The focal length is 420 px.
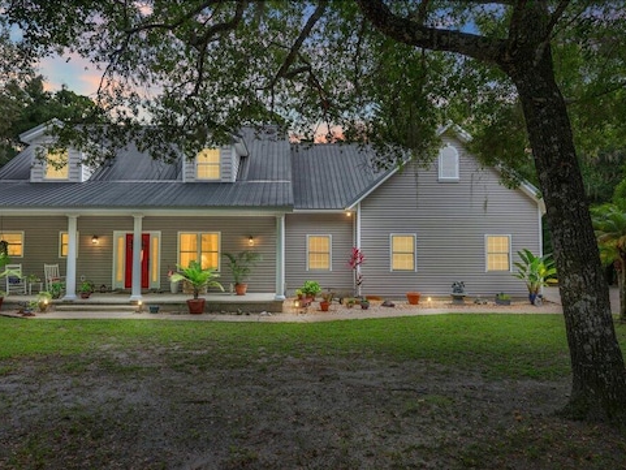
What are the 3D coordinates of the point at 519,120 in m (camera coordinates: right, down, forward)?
(3.12, -1.74, 6.66)

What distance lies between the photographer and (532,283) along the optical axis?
44.9 ft

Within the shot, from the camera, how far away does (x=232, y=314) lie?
11.0 m

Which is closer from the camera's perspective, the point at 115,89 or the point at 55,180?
the point at 115,89

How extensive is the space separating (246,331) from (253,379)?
3.53 m

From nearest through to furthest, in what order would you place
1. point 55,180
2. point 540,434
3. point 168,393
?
point 540,434 < point 168,393 < point 55,180

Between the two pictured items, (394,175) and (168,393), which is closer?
(168,393)

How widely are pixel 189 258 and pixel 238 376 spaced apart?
9.01 metres

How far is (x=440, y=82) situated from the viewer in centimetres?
688

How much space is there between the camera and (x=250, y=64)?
6.63m

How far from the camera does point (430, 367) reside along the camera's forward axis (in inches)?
235

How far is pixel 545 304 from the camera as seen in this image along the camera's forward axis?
1388cm

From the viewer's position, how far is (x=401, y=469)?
308cm

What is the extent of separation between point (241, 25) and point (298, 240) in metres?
9.04

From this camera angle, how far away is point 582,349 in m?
3.97

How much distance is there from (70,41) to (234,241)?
8920 mm

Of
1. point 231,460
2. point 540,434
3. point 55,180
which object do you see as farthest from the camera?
point 55,180

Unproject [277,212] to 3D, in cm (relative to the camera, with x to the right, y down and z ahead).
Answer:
(-100, -61, 1160)

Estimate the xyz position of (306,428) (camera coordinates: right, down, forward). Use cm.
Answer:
(-7, 172, 372)

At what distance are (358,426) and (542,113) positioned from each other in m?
3.33

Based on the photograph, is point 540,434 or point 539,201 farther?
point 539,201

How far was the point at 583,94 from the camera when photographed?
21.3ft

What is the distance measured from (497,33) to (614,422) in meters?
4.36
